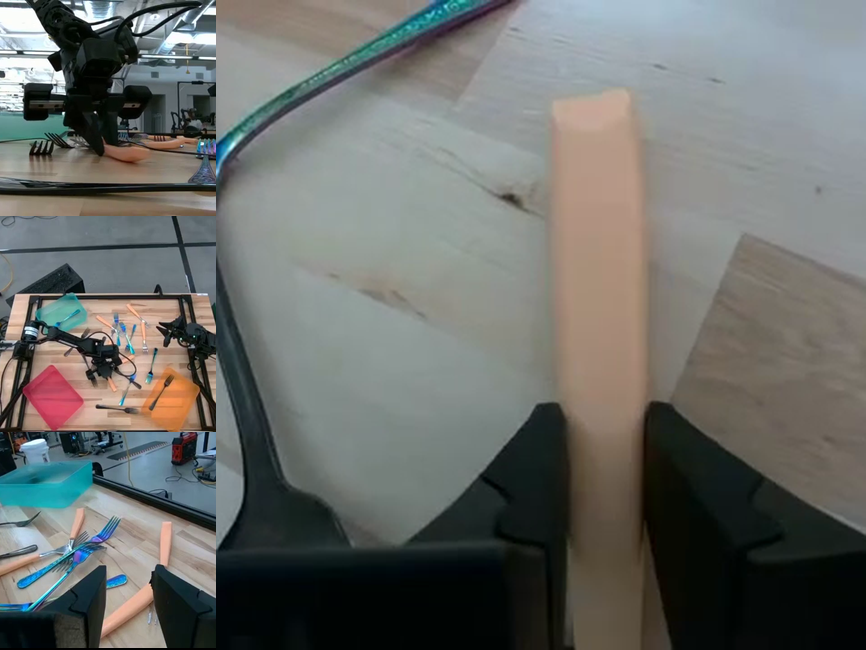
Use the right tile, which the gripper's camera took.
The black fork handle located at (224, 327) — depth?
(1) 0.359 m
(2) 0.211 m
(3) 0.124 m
(3)
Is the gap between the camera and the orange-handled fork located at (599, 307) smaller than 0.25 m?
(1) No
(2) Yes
(2)
